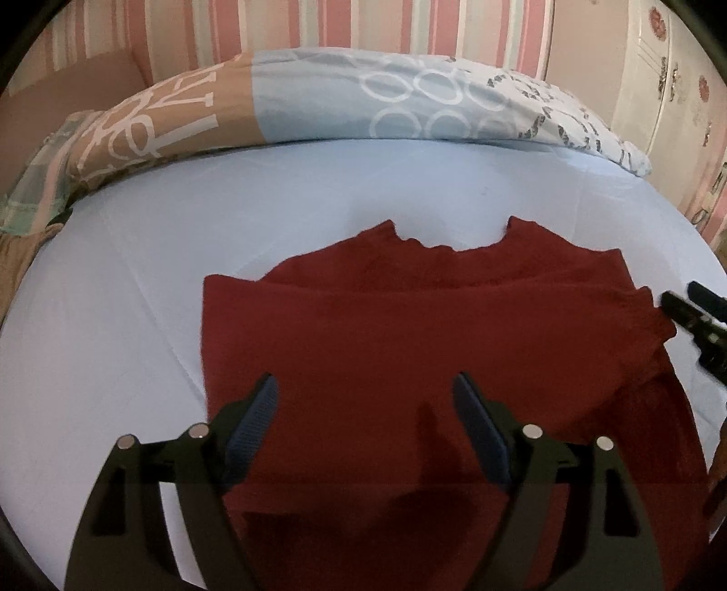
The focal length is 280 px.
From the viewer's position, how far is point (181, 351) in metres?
0.181

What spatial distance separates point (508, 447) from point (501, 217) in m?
0.295

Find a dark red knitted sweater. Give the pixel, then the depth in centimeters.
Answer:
(409, 327), 17.6 centimeters

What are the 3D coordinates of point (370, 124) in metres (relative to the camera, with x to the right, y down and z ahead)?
(0.012, -0.305, 0.421)

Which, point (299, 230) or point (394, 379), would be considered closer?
point (394, 379)

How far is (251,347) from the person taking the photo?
161 millimetres

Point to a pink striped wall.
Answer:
(318, 27)

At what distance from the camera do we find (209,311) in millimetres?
175

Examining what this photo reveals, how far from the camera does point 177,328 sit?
0.638 feet

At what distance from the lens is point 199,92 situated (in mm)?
352

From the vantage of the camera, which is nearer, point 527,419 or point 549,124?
point 527,419

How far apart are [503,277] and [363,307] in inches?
5.01

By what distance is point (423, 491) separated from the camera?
0.114m

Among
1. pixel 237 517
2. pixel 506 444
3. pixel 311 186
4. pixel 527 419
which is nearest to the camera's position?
pixel 506 444

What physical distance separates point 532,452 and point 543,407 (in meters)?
0.102

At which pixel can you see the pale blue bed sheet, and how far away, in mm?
[136, 282], 227 mm

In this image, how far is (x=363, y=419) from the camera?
0.458ft

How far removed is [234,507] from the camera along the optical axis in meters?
0.107

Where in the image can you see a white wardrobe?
(668,82)

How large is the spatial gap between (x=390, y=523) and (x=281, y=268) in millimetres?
200

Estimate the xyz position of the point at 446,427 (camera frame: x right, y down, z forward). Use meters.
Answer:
(0.045, 0.069, 0.135)
